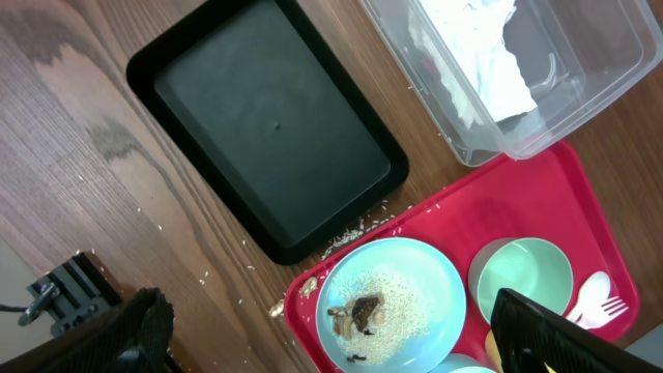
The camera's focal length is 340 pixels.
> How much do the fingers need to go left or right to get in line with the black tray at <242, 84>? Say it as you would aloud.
Four inches left.
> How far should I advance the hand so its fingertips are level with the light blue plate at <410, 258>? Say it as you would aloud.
Ten inches.
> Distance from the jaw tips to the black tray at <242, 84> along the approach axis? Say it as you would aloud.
Thirteen inches.
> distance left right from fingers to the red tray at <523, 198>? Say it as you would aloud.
Ten inches right.
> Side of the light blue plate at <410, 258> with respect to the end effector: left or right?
Right.
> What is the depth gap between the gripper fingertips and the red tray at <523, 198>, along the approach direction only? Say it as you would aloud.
Twelve inches.
